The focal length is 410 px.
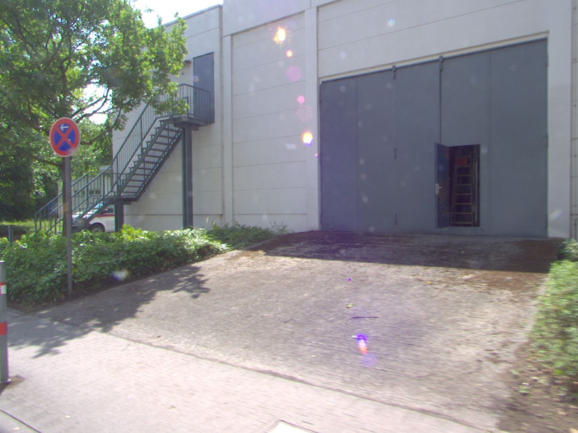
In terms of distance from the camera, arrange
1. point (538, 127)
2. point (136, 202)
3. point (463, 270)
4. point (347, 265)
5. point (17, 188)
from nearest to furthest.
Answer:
point (463, 270) < point (347, 265) < point (538, 127) < point (136, 202) < point (17, 188)

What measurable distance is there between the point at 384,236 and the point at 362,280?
379 cm

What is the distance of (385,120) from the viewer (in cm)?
1066

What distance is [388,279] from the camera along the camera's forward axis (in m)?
6.12

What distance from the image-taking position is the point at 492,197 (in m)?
9.04

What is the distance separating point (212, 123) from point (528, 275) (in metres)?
11.2

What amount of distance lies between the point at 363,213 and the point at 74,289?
6.88m

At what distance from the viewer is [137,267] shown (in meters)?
7.86

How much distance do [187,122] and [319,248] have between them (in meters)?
7.32

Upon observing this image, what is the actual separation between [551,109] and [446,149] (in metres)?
2.27

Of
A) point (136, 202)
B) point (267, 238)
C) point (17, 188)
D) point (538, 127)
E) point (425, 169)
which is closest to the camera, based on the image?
point (538, 127)

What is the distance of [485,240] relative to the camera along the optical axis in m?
8.33

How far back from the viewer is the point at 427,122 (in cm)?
992

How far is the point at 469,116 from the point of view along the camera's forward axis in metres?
9.33

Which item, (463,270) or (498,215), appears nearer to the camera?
(463,270)

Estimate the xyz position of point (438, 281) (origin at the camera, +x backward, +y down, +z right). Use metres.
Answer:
(-5.78, 0.90, 2.15)

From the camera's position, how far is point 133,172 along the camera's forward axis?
56.0 ft

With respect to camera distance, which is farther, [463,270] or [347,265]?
[347,265]

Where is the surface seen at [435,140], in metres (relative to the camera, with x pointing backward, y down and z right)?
(-9.81, -1.78, 3.59)

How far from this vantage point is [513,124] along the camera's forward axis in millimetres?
8750

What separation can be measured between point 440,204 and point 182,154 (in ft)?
31.9

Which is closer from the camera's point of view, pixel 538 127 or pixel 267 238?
pixel 538 127

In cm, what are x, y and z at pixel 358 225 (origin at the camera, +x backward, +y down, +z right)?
(-1121, 25, 190)
